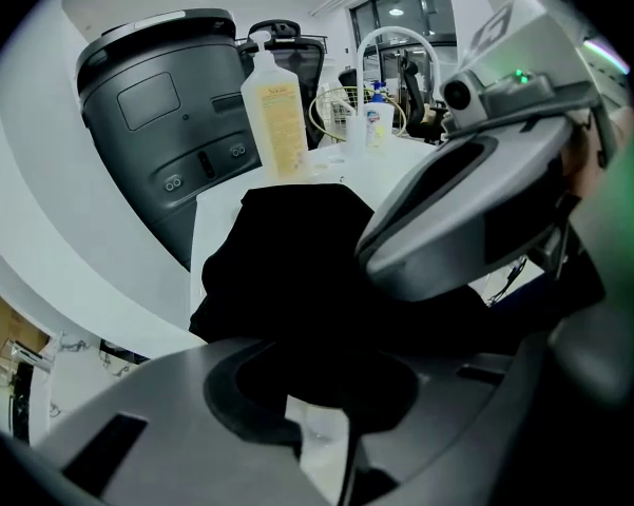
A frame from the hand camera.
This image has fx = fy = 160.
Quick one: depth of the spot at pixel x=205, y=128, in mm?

323

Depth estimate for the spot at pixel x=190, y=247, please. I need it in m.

0.464

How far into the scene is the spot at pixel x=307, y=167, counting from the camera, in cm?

33.9

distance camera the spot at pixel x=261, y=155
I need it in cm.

28.8

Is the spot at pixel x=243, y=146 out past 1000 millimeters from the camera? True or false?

False.

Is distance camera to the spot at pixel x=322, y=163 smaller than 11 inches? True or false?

False.

